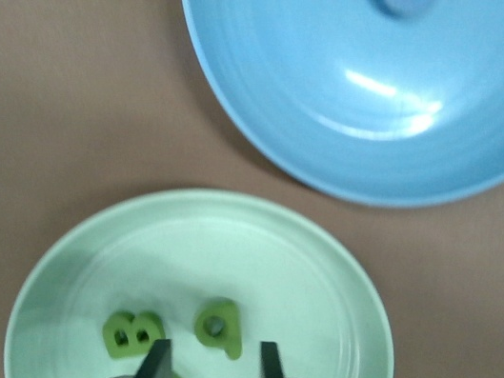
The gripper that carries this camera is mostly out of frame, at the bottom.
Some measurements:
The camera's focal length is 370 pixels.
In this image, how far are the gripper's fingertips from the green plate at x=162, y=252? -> 6.4 centimeters
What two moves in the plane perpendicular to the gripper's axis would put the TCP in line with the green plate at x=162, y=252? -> left by 2.8 centimeters / up by 5.0 centimeters
